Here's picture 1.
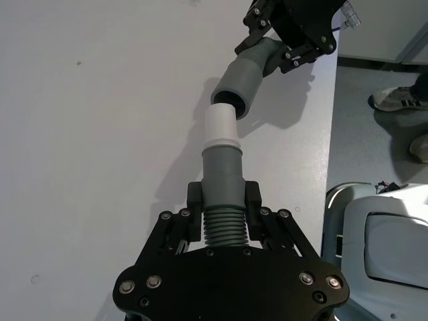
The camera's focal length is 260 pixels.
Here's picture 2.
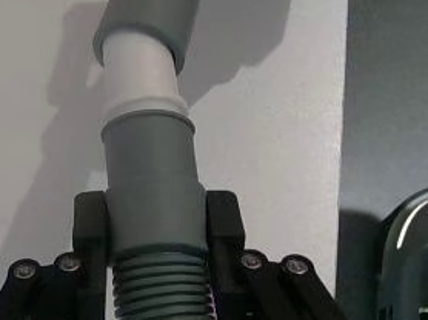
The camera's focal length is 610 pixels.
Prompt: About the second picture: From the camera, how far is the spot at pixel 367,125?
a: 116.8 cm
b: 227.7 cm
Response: a

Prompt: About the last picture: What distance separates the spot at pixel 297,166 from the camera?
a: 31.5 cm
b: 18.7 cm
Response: a

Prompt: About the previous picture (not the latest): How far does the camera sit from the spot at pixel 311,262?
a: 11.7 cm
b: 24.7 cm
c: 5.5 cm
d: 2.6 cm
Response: a

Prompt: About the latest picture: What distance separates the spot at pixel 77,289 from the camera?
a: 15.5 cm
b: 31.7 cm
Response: a

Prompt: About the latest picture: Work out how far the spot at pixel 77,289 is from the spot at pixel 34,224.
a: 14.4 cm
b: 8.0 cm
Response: a

